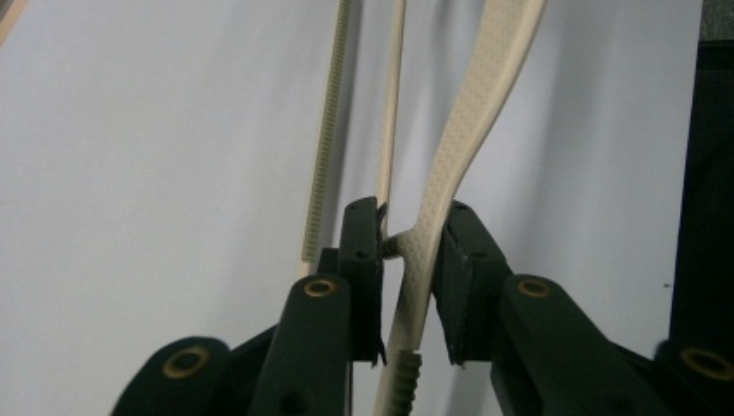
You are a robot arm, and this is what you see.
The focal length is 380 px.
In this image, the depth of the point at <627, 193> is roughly 5.1 in.
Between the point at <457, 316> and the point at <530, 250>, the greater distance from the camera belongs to the point at <530, 250>.
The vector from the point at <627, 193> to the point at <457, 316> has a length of 3.7 in.
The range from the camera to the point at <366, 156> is 6.7 in.
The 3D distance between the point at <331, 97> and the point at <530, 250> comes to 4.6 in.
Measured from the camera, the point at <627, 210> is 5.1 in away.
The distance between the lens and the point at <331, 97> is 7.4 in.
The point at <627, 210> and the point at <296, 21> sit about 7.4 in from each other.
